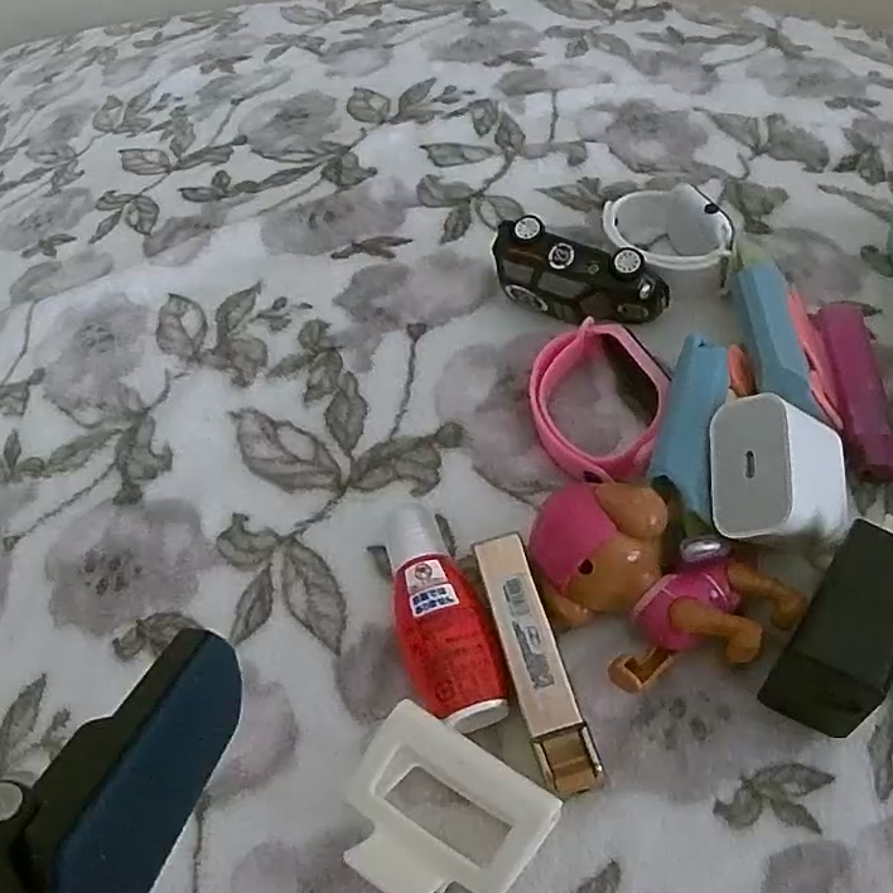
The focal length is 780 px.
<question>Please work out how wide the red bottle at (450, 650) is. Measure in inches. Answer in a sentence.</question>
<answer>The red bottle at (450, 650) is approximately 1.0 inches in width.</answer>
<question>What's the camera depth reading for the red bottle at (450, 650), in inches? Answer in a sentence.</question>
<answer>The red bottle at (450, 650) sits 8.3 inches from the camera.</answer>
